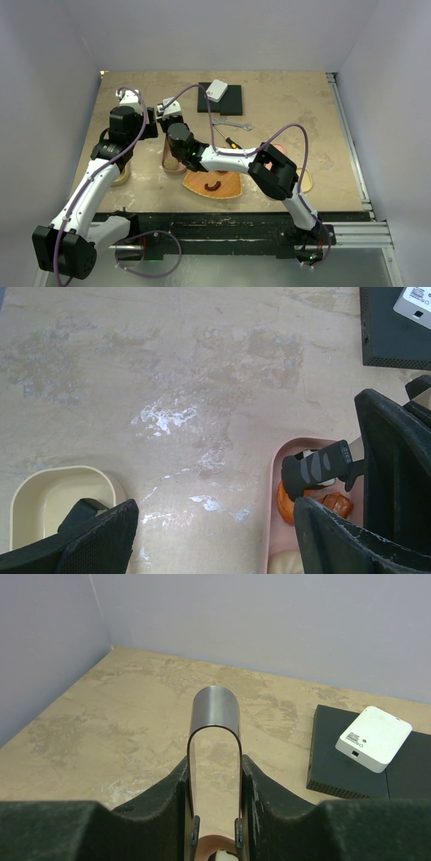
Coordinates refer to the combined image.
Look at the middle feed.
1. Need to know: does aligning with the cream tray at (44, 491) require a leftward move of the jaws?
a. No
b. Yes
b
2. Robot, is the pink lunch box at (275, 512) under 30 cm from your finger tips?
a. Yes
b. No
a
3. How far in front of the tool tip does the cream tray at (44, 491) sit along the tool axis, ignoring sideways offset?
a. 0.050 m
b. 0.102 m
b
